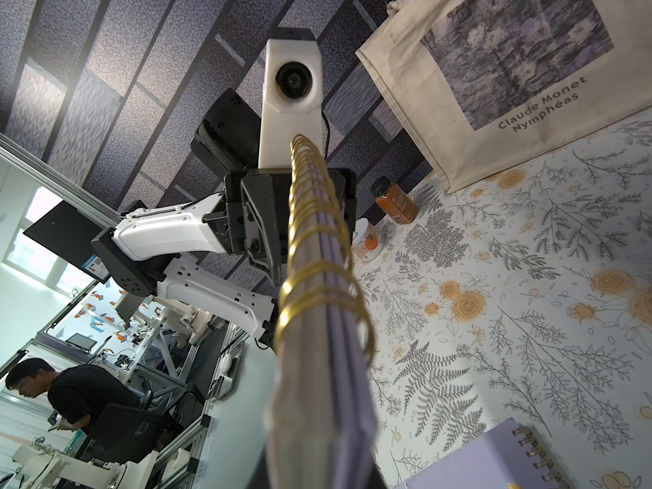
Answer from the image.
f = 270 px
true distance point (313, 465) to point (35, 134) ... 93.4 centimeters
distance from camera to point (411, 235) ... 57.8 centimeters
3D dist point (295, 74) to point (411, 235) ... 46.4 centimeters
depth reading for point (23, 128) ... 60.1 centimeters
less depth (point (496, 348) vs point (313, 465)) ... Point (313, 465)
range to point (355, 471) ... 3.7 centimeters
